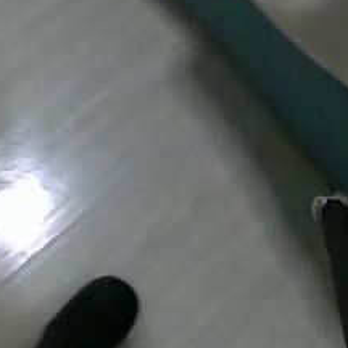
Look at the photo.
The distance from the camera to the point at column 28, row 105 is 0.65 metres.
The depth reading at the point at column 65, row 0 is 0.65 metres.
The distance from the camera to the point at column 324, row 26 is 0.49 metres.
